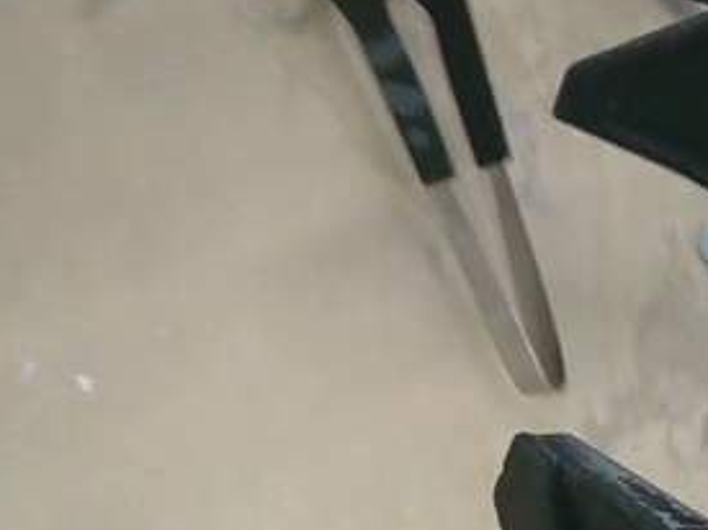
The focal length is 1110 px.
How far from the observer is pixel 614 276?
1.941ft

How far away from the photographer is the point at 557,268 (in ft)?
1.850

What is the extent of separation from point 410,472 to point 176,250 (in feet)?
0.458

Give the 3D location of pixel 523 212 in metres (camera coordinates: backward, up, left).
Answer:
(-0.558, 0.026, -0.083)

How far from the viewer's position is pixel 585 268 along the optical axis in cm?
57.8

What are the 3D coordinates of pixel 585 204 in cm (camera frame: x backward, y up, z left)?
(-59.1, 3.1, -12.0)

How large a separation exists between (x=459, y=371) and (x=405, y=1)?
0.589ft

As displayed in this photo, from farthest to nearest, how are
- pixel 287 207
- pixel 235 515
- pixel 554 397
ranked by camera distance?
pixel 554 397
pixel 287 207
pixel 235 515

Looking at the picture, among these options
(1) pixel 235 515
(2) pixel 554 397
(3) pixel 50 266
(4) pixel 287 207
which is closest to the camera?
(3) pixel 50 266

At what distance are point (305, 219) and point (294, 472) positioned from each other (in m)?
0.105

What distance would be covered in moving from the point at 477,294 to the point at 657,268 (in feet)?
0.477

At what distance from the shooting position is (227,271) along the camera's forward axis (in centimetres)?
43.2

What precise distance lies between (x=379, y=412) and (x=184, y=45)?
172mm

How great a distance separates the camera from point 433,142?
1.663 feet

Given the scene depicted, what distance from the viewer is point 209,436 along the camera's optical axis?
1.342 ft

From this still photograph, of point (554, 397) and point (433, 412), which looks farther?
point (554, 397)

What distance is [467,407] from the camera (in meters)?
0.499

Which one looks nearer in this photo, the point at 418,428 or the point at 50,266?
the point at 50,266

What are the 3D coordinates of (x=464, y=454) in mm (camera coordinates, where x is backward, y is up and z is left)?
(-493, -83, -48)

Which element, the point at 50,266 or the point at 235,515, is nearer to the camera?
the point at 50,266

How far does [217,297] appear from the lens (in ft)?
1.396

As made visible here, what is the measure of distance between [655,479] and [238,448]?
0.256m

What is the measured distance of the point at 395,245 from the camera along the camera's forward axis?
19.46 inches
